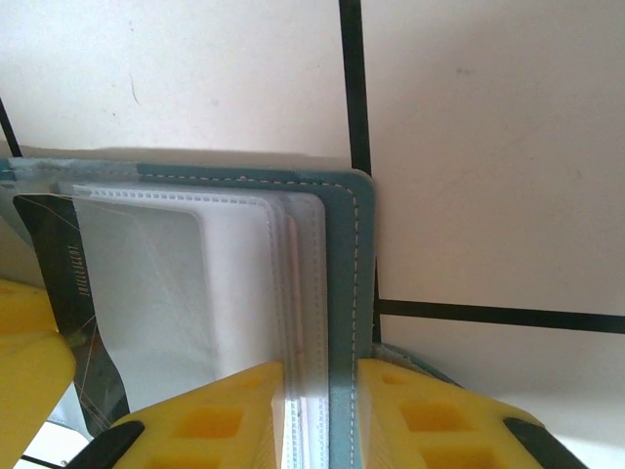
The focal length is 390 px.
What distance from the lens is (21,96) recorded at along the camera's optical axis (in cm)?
10.1

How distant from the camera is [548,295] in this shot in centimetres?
7.5

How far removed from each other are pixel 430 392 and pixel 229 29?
0.080m

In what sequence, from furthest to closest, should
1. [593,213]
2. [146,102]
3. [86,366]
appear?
[86,366] → [146,102] → [593,213]

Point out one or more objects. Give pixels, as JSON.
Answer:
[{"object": "clear sleeves", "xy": [157, 294]}]

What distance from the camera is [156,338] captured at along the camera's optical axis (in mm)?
98

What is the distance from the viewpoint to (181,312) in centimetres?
9.2

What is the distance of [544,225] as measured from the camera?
7.0 centimetres

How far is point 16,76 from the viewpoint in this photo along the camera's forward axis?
0.325 ft

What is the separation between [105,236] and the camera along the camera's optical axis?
9.1 cm

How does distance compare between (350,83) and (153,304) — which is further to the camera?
(153,304)

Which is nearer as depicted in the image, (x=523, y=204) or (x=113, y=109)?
(x=523, y=204)

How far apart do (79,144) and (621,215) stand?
12.1cm

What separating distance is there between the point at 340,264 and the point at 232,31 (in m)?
0.052

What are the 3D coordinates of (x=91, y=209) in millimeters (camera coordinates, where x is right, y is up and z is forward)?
(-52, 7, 89)

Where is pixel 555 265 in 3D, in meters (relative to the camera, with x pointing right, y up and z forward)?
(0.046, -0.005, 0.072)

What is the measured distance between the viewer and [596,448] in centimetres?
8.3

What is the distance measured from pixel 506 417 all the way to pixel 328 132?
0.060 metres
